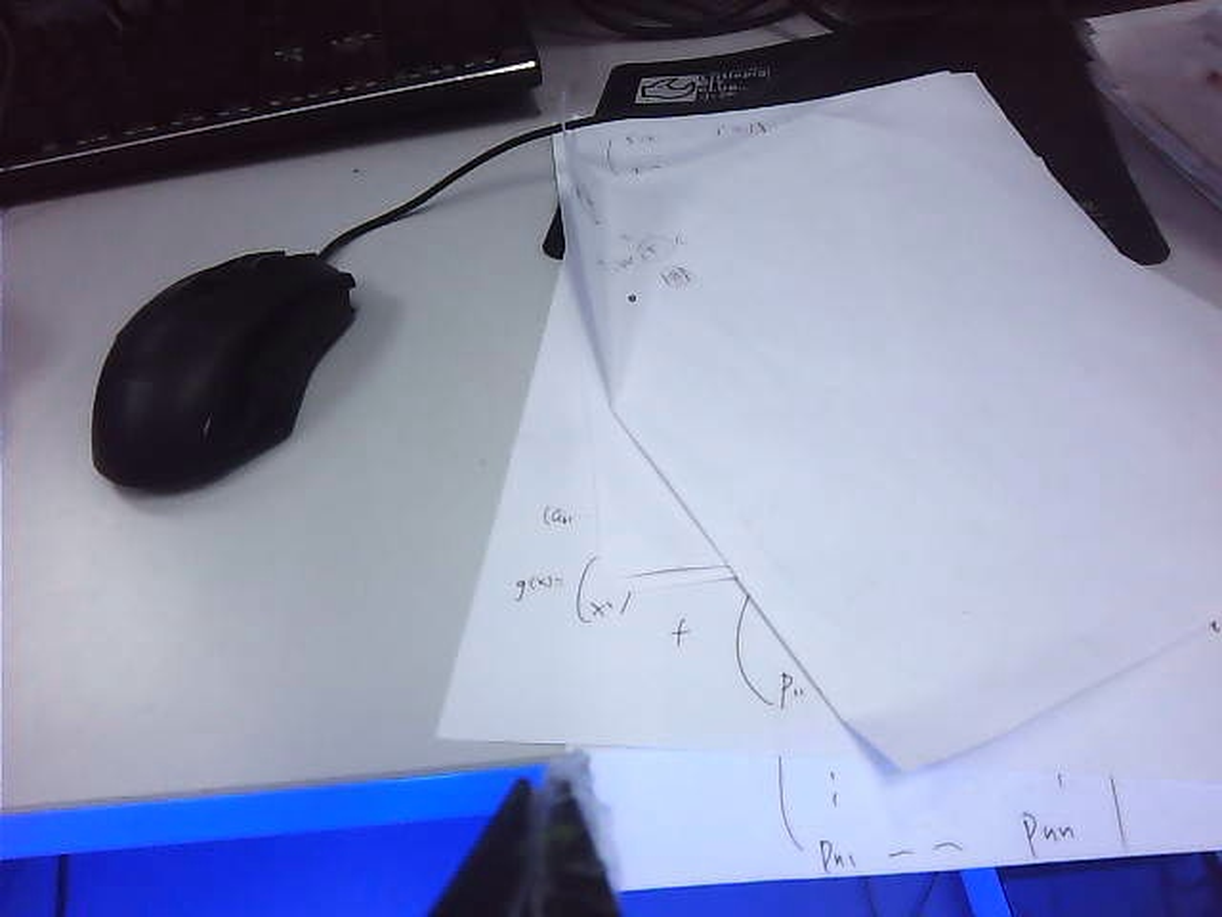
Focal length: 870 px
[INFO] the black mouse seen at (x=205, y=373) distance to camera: 282 millimeters
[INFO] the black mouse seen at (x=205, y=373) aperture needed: 64 millimeters
